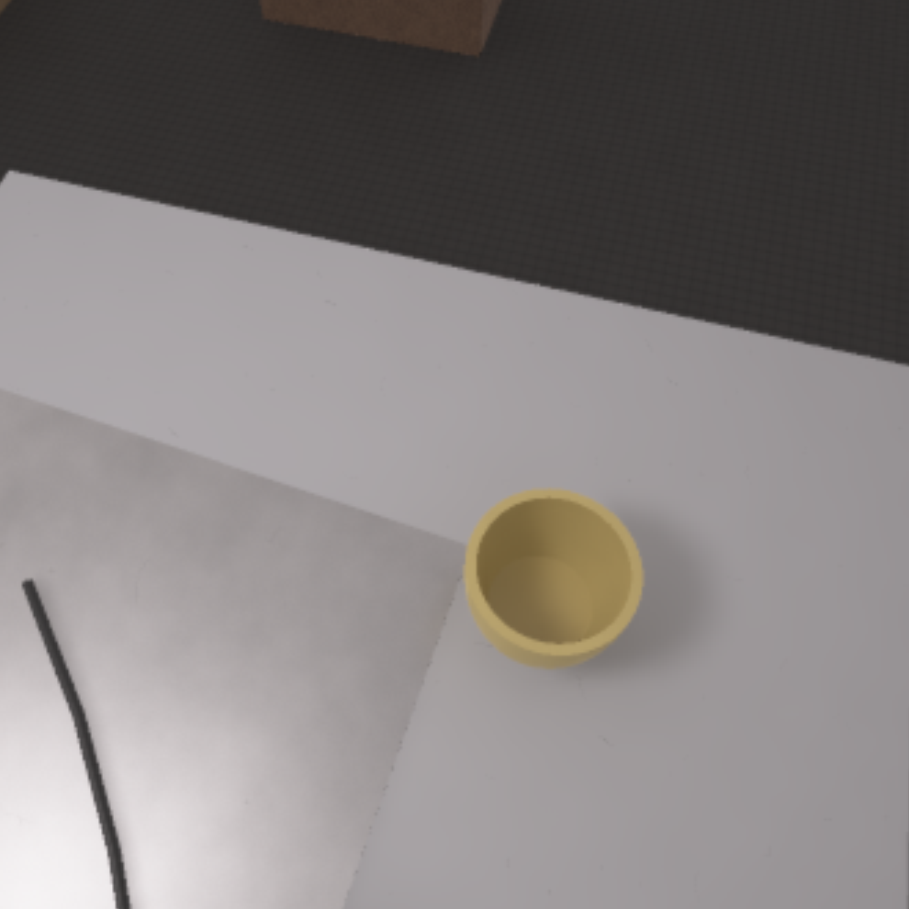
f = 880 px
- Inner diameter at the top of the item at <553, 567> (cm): 6.2 cm
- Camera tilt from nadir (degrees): 28°
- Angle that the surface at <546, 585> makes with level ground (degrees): 0°
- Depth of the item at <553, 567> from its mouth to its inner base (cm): 4.6 cm
